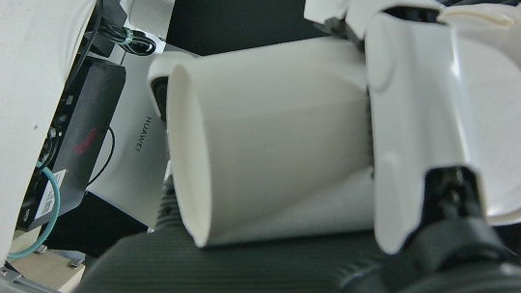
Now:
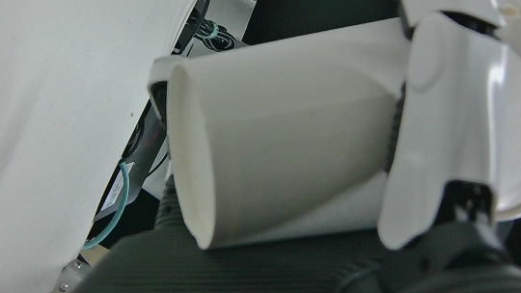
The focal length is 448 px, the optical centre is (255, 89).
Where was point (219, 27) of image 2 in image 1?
[135, 32]
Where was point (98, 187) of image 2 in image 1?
[14, 199]
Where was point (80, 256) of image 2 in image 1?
[8, 264]
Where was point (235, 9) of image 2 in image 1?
[161, 11]
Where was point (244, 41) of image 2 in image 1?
[169, 43]
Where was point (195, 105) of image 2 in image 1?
moved
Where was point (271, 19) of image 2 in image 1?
[190, 19]
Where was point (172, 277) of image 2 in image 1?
on the gripper
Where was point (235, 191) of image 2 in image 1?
moved
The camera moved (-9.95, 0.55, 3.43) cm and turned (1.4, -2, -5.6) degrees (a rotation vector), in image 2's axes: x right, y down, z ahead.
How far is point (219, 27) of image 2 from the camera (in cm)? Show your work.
Same point in image 1: (135, 32)
Lens distortion: small
Corrected for the turn = (135, 32) rotated by (-1.4, 2, 5.6) degrees = (157, 33)
Shift in x = 157 - 219 = -62 px
Pixels from centre = 157 - 255 = -98 px
Depth = (focal length × move right - pixels from centre × move ahead) / shift = (448 × (-9.95) - (-98) × 3.43) / (-62) = (-4457.6 - (-336.14)) / (-62) = -4121.46 / (-62) = 66.5 cm
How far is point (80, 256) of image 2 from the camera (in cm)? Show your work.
Same point in image 1: (8, 264)
Lens distortion: small
Corrected for the turn = (8, 264) rotated by (-1.4, 2, 5.6) degrees = (10, 249)
Shift in x = 10 - 80 = -70 px
Pixels from centre = 10 - 255 = -245 px
Depth = (focal length × move right - pixels from centre × move ahead) / shift = (448 × (-9.95) - (-245) × 3.43) / (-70) = (-4457.6 - (-840.35)) / (-70) = -3617.25 / (-70) = 51.7 cm
